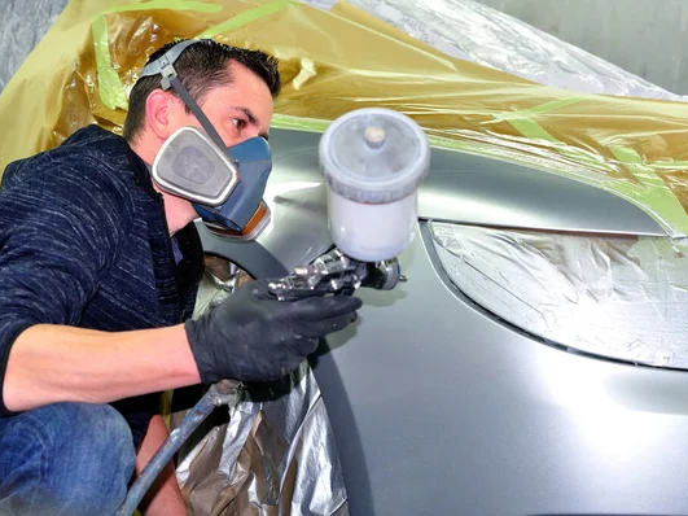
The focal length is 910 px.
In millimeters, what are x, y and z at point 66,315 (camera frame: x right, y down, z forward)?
(-390, 81, 1286)

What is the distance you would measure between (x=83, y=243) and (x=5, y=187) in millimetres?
257

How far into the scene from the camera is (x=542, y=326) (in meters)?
1.42

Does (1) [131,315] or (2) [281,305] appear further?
(1) [131,315]

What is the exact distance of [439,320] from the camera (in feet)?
4.68

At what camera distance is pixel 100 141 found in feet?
4.95

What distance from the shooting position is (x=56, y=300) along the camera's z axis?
1251 mm

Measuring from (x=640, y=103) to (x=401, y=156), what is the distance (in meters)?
1.26

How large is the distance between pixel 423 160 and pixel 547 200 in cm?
49

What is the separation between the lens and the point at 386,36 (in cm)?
234

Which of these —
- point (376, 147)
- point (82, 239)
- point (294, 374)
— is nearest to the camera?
point (376, 147)

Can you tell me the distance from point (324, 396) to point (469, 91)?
89 centimetres

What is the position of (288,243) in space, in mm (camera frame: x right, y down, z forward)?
(-93, -25, 1528)

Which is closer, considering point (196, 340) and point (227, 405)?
point (196, 340)

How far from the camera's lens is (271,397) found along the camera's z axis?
1.89 metres

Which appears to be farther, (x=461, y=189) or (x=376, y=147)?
(x=461, y=189)

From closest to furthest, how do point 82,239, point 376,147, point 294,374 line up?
point 376,147 < point 82,239 < point 294,374

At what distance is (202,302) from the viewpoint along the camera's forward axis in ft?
6.65

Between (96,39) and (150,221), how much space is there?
85 centimetres

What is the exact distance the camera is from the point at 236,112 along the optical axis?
162 cm

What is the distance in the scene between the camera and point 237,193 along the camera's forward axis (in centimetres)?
152

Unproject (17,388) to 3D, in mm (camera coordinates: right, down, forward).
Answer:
(-434, 173, 1218)

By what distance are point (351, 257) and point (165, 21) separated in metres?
1.27
